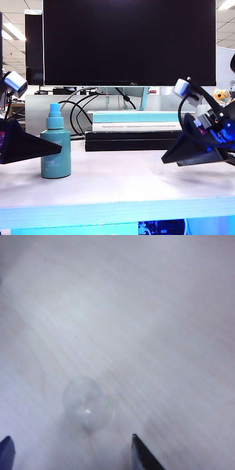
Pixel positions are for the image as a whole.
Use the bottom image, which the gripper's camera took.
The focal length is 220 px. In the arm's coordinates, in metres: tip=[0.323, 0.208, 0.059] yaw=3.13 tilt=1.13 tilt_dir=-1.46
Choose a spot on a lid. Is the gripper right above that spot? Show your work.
Lid: pixel (87, 403)
Going straight down, the gripper lands at: (92, 449)
Gap right in the picture ~ -0.003 m
Gap up in the picture ~ 0.026 m
Picture right, in the arm's axes = (cos(yaw), sin(yaw)) = (cos(3.13), sin(3.13)) = (-1.000, 0.012)
Picture up, in the arm's axes = (-sin(yaw), cos(yaw)) = (-0.012, -1.000)
Move = gap right * picture right + gap up * picture up = -0.003 * (-1.000, 0.012) + 0.026 * (-0.012, -1.000) = (0.003, -0.026) m
Target = tip + move = (0.323, 0.208) + (0.003, -0.026) = (0.326, 0.182) m
Length of the move = sqrt(0.003**2 + (-0.026)**2) = 0.026 m
Lined up (within 0.02 m)? 0.026 >= 0.02, so no
